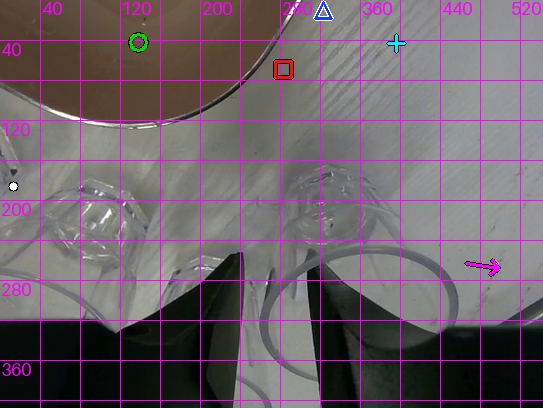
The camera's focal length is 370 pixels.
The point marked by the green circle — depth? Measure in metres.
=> 0.135 metres.
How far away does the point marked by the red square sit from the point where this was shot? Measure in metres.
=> 0.145 metres.
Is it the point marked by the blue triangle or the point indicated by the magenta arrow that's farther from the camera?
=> The point indicated by the magenta arrow.
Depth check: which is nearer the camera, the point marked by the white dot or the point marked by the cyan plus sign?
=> The point marked by the cyan plus sign.
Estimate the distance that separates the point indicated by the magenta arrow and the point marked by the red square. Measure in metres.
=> 0.157 metres.
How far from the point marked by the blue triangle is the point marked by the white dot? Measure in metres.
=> 0.154 metres.
